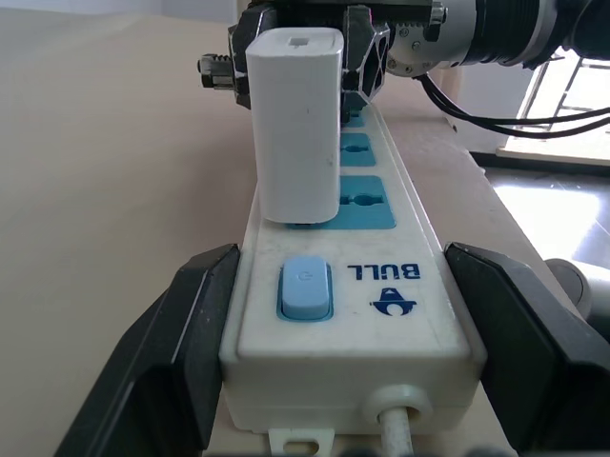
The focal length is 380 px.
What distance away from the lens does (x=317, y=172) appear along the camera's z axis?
0.10 meters

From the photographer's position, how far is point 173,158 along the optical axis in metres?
0.21

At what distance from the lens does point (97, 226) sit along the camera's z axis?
0.521 feet

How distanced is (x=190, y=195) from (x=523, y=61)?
23.3 centimetres

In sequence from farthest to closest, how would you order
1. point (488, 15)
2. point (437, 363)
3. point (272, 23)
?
point (488, 15) > point (272, 23) > point (437, 363)

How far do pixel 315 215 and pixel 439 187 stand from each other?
0.12 meters

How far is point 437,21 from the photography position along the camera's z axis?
0.16 metres

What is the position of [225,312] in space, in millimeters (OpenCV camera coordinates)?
(-18, 19, 86)

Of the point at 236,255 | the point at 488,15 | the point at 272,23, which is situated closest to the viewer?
the point at 236,255

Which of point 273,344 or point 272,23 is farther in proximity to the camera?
point 272,23

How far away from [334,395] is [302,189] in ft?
0.17

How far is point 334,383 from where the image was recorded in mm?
81

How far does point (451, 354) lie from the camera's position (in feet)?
0.25

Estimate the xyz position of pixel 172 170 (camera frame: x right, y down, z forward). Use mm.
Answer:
(-71, -32, 201)

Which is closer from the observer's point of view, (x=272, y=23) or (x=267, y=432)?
(x=267, y=432)

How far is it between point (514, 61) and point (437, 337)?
24.1 cm

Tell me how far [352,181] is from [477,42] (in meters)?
0.17

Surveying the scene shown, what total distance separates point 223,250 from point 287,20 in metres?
0.11

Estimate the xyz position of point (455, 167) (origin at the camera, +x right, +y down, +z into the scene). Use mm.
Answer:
(90, -38, 224)

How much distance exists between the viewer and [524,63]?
0.826ft

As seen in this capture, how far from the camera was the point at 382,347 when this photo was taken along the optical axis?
0.08 meters

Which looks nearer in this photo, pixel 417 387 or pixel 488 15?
pixel 417 387

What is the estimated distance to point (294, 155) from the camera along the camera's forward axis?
0.10 m
